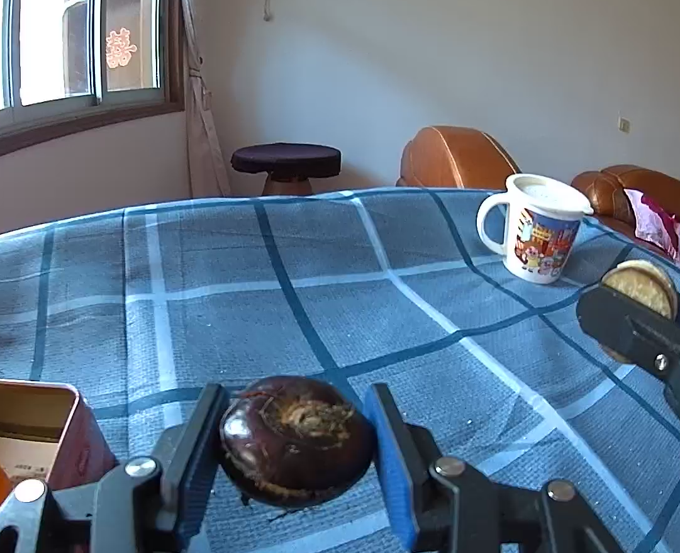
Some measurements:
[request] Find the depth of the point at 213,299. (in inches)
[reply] 11.3 inches from the camera.
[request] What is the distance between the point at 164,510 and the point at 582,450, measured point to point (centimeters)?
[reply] roughly 21.6 centimeters
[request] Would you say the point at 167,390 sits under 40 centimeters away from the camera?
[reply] Yes.
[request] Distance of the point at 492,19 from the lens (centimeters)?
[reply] 186.5 centimeters or so.
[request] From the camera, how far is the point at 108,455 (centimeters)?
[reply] It's 14.9 centimeters away.
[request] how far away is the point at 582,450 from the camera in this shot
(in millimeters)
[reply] About 174 millimeters from the camera.
